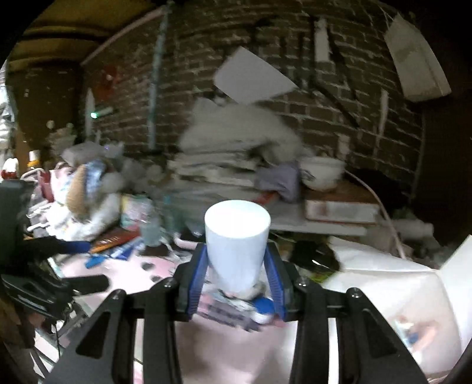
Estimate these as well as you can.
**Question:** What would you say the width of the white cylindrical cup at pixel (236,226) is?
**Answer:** Around 34 millimeters

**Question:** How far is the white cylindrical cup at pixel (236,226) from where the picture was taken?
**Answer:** Around 98 millimeters

